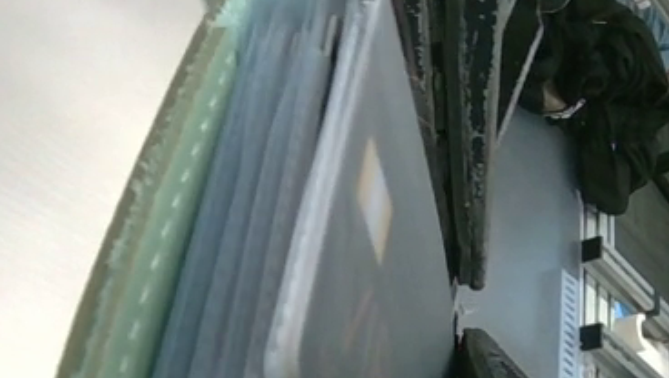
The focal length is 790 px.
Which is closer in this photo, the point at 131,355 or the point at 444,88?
the point at 131,355

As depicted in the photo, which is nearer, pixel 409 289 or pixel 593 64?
pixel 409 289

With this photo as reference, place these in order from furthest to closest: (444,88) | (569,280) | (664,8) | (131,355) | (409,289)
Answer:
(664,8) → (569,280) → (444,88) → (409,289) → (131,355)

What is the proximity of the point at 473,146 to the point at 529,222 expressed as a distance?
2.339 feet

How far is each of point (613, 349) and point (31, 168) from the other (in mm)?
630

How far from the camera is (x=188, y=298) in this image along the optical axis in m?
0.07

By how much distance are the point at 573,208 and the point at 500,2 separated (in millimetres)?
823

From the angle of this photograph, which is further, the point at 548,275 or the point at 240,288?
the point at 548,275

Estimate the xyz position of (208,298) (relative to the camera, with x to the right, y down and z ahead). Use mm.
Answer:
(-10, 9, 66)

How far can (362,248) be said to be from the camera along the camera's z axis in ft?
0.28

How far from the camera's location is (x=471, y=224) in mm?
129

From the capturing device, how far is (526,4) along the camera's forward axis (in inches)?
6.86

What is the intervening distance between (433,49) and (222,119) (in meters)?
0.06

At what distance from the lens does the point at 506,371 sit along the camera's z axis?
11.8 cm

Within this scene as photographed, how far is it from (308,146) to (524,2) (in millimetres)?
113

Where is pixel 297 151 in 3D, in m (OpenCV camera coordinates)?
(-0.003, -0.003, 0.076)

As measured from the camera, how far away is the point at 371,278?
8.7cm

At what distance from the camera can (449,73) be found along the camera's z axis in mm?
125

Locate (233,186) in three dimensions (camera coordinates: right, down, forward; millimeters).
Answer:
(-9, 0, 73)

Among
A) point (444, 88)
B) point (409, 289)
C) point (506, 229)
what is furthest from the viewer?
point (506, 229)

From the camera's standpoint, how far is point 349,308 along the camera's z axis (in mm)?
80

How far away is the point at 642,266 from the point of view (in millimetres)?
3194
